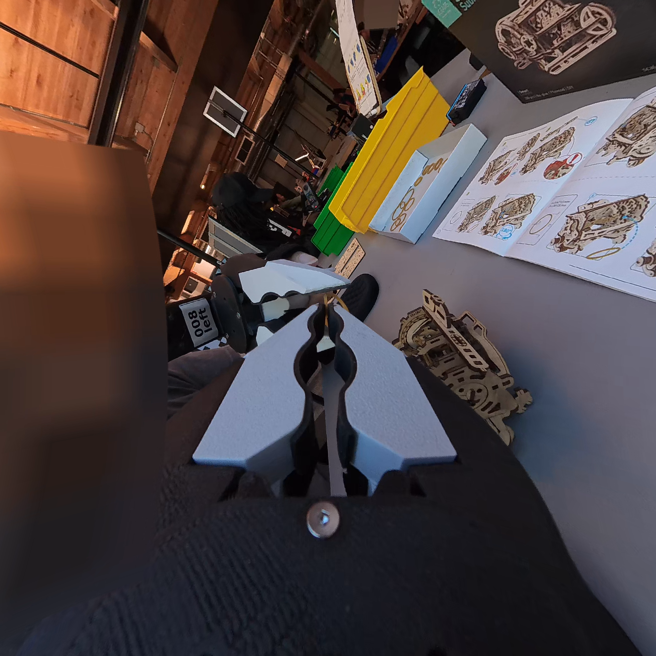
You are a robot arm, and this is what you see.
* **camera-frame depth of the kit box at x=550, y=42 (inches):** 9.6
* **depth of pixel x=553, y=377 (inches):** 6.9
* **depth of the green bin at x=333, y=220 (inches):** 32.3
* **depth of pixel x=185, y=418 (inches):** 2.9
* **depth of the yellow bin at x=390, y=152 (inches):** 21.5
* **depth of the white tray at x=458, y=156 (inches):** 15.3
